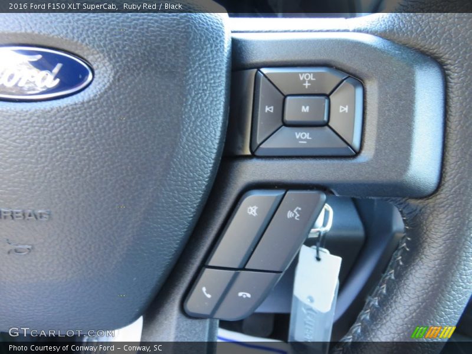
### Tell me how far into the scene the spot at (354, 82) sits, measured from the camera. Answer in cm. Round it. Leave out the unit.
28

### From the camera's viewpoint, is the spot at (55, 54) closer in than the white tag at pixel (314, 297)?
yep

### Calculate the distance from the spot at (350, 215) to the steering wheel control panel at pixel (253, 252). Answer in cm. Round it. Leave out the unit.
10

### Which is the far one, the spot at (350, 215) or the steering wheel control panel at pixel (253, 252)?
spot at (350, 215)

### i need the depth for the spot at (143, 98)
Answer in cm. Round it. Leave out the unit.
27

